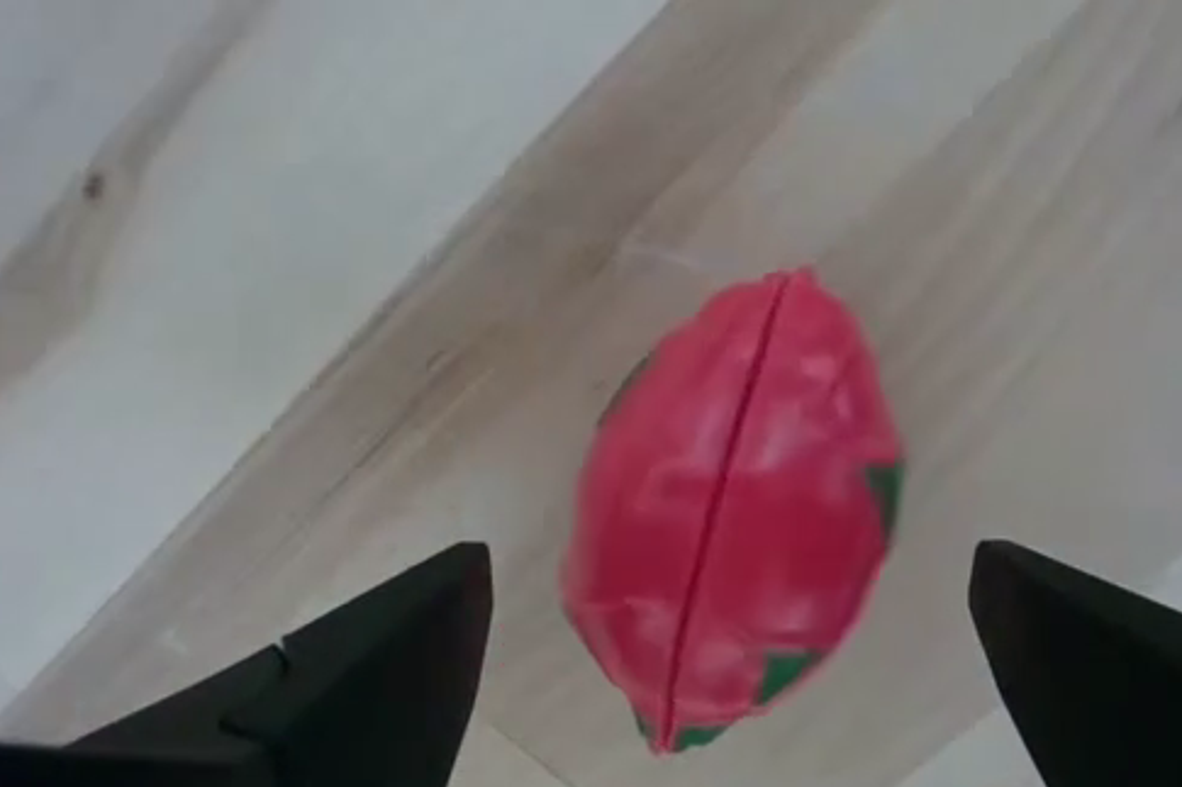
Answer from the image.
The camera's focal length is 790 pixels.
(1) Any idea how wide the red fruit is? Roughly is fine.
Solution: 52 millimetres.
